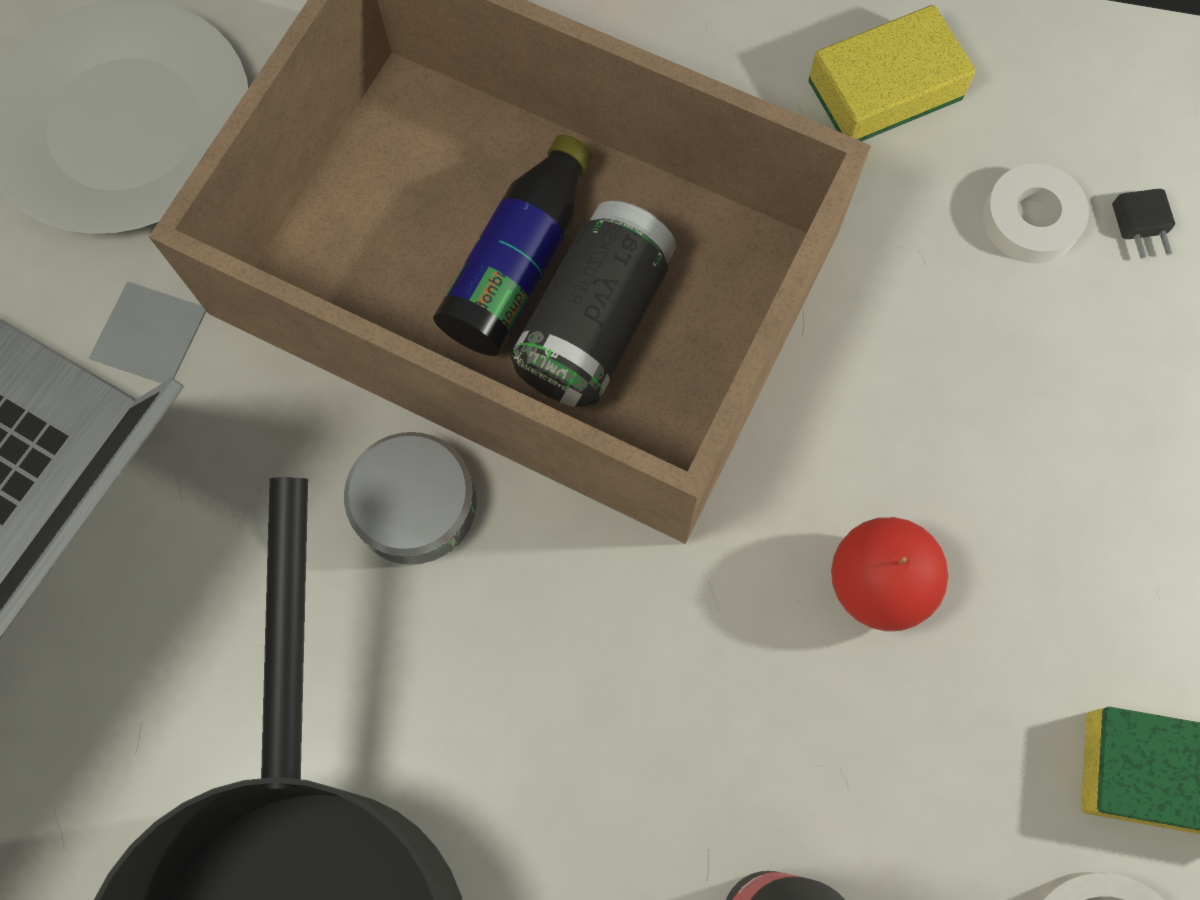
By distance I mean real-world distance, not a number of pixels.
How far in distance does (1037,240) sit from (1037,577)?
0.241m

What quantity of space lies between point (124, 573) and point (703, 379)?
16.40 inches

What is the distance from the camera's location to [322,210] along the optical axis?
90.7 cm

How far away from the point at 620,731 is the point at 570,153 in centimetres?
40.1

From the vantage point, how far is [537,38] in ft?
2.738

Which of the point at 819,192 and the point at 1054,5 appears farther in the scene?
the point at 1054,5

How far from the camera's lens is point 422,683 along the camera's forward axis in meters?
0.807

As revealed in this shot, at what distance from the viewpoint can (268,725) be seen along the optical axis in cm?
68.3

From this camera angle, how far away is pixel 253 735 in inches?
31.41

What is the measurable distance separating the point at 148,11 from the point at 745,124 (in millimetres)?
478

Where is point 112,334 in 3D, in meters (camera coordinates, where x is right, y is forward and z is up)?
(-0.348, 0.880, 0.083)

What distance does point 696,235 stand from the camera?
89.8cm

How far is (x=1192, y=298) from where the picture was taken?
88.2 cm

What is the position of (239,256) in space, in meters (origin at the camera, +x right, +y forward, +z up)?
(-0.254, 0.867, 0.136)

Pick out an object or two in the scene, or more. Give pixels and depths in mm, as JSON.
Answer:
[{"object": "jar", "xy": [594, 304], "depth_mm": 810}, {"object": "plug", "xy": [1144, 217], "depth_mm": 883}]

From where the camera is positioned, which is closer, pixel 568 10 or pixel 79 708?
pixel 79 708

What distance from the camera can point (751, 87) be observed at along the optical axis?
0.938 m

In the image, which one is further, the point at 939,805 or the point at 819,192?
the point at 819,192
